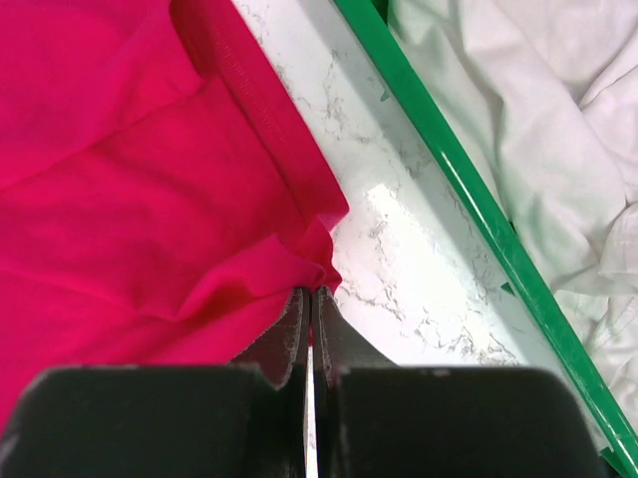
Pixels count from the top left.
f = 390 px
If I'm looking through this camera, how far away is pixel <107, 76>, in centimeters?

20.5 centimeters

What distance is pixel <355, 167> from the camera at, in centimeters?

22.3 centimeters

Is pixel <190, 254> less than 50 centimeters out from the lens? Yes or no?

yes

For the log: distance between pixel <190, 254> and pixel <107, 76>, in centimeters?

10.6 centimeters

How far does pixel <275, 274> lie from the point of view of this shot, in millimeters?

169 millimeters

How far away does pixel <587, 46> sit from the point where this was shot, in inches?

7.4 inches

